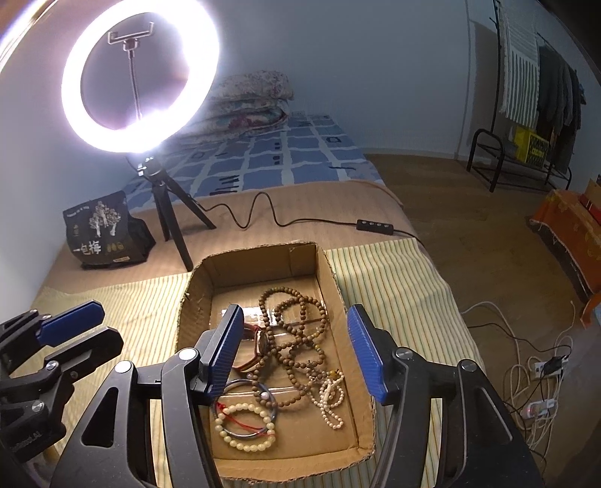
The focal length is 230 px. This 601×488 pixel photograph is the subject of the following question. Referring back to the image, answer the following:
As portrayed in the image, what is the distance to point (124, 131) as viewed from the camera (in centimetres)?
24.0

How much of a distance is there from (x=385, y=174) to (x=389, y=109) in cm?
52.8

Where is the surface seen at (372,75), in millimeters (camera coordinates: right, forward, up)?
(508, 1147, 1151)

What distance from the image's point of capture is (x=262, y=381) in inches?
8.93

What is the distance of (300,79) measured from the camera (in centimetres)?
118.1

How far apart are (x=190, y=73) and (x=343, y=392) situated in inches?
17.02

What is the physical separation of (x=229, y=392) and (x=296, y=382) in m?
0.077

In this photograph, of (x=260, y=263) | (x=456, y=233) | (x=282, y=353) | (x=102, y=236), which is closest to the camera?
(x=282, y=353)

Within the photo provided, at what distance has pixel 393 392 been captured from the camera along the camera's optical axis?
0.209ft

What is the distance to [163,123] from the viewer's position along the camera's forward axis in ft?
0.837

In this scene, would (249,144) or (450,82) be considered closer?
(249,144)

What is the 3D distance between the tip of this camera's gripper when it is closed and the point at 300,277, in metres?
0.201

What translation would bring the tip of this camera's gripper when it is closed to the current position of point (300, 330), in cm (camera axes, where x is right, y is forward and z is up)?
(0.5, 13.1, -5.9)

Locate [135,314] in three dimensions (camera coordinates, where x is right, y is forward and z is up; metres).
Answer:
(-0.263, 0.302, -0.105)

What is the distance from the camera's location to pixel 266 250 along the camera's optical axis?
0.303m

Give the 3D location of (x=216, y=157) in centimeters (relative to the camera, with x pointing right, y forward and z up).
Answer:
(-30.8, 82.0, 36.0)

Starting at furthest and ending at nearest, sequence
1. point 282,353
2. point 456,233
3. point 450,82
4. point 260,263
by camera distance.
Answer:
point 450,82 > point 456,233 > point 260,263 > point 282,353

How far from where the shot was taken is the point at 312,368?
22.8 centimetres

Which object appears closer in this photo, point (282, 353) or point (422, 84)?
point (282, 353)

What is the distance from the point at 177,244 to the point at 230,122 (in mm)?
832

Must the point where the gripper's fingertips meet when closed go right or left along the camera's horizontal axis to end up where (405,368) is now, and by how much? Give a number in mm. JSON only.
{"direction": "right", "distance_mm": 38}

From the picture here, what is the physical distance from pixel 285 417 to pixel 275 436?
0.025 m

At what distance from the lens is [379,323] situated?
10.59 inches

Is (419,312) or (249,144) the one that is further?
(249,144)

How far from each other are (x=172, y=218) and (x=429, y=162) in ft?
5.701

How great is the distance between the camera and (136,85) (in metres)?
0.206

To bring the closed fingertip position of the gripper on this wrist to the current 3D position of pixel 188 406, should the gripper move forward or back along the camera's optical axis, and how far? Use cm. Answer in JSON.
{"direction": "back", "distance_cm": 7.7}
